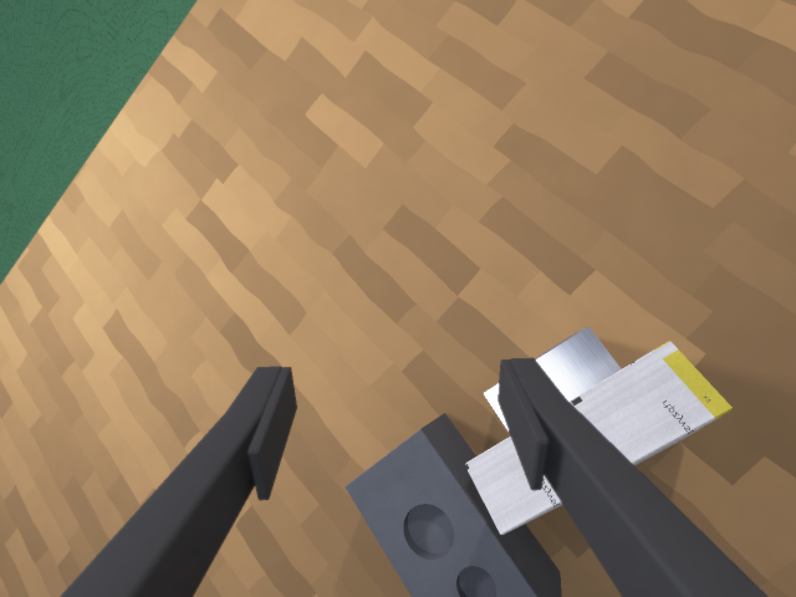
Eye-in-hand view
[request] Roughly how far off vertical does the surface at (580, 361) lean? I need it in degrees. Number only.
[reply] 90
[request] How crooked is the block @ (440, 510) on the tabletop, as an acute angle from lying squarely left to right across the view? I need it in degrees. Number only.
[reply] 52
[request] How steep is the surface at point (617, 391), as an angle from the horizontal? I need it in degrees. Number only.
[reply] 16
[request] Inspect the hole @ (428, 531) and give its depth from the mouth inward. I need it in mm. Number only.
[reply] 8
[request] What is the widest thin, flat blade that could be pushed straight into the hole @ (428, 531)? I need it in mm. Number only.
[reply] 31
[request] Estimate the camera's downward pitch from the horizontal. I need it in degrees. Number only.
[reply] 70
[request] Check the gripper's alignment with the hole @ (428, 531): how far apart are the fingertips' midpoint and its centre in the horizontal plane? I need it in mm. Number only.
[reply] 101
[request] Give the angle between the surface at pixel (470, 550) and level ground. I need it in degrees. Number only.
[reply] 0
